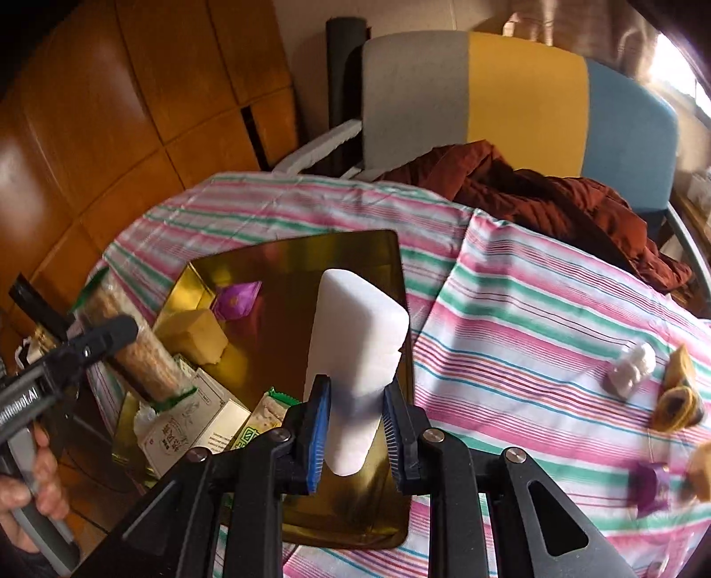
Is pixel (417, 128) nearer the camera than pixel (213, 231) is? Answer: no
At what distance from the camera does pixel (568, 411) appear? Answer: 18.0 cm
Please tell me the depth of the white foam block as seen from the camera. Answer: 10.9 cm
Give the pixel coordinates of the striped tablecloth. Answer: (533, 311)
